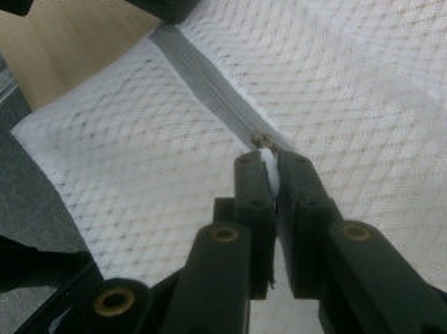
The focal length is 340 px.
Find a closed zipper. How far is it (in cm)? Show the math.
Location: (209, 78)
Edges: (206, 104), (229, 82)
Apparent size = √((229 − 206)² + (104 − 82)²) = 32 px
Physical size ≈ 1.6 cm
Distance = focal length × physical size / apparent size = 340 × 1.6 / 32 = 17.0 cm
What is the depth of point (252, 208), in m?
0.076
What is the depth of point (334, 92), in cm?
15.1
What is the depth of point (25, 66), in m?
0.211
